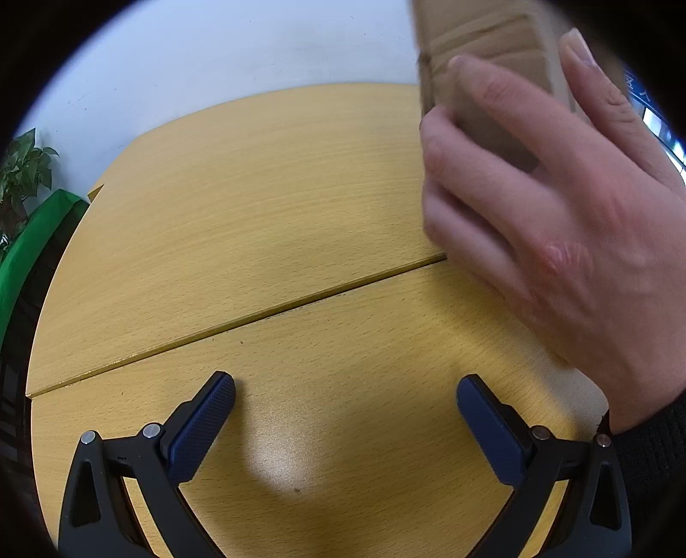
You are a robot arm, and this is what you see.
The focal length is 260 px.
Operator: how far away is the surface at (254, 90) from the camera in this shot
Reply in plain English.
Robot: The depth of the surface at (254, 90) is 56.9cm.
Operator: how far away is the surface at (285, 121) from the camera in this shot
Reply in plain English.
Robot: The depth of the surface at (285, 121) is 34.1cm.
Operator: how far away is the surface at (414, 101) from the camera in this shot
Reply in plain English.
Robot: The depth of the surface at (414, 101) is 47.6cm.
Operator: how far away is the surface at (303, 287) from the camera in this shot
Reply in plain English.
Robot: The depth of the surface at (303, 287) is 14.9cm.
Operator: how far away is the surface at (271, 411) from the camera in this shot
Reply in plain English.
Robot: The depth of the surface at (271, 411) is 11.1cm.
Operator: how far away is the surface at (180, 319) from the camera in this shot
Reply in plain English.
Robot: The depth of the surface at (180, 319) is 13.7cm.
